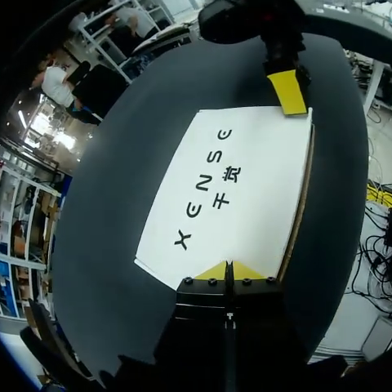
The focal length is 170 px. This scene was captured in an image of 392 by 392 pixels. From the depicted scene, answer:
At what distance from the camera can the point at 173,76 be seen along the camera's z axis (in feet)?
1.27

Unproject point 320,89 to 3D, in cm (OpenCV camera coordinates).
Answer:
(18.7, -17.7, 18.1)

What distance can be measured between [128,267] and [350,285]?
0.89 m

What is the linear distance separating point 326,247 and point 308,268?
28 mm

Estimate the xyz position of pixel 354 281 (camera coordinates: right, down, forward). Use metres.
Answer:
(0.715, 0.406, 0.463)

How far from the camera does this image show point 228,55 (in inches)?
12.78

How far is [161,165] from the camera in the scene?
26.9 centimetres

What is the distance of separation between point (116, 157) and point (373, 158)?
1300mm

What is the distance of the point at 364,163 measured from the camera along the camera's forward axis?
0.13 metres

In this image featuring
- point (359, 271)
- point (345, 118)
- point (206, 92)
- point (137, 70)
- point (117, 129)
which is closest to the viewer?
point (345, 118)

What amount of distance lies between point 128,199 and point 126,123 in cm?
23.1

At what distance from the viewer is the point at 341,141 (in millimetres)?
147

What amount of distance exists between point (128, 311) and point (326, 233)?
0.965ft

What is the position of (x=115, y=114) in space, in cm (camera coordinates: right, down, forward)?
(-27.3, -26.2, 47.2)

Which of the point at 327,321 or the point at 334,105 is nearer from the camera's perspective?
the point at 327,321

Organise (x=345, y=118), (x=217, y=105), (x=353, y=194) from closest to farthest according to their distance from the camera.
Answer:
(x=353, y=194)
(x=345, y=118)
(x=217, y=105)

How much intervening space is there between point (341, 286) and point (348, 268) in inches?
0.78

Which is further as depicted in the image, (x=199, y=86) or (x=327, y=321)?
(x=199, y=86)

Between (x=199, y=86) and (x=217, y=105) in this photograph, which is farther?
(x=199, y=86)

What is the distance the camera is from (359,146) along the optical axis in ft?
0.43

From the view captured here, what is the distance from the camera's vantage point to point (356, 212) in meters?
0.12

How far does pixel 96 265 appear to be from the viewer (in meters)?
0.28

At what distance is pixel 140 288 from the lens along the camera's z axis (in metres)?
0.22
